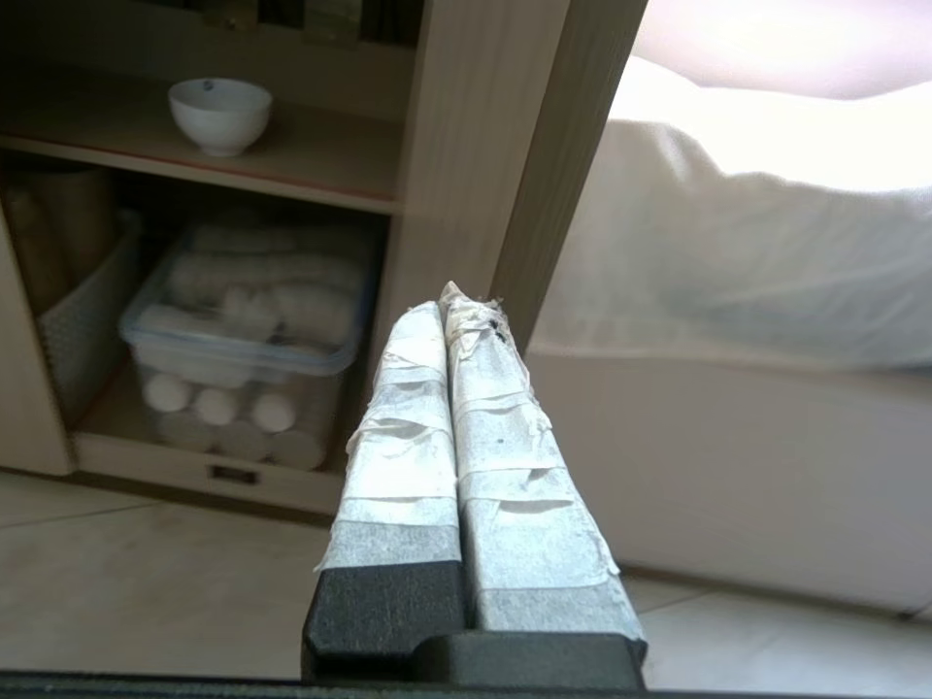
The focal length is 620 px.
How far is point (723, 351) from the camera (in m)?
0.688
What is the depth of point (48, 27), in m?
0.888
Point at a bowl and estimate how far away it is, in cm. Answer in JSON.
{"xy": [219, 129], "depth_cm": 70.3}
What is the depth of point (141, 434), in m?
0.933
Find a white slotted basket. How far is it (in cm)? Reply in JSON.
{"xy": [77, 326], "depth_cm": 88.3}
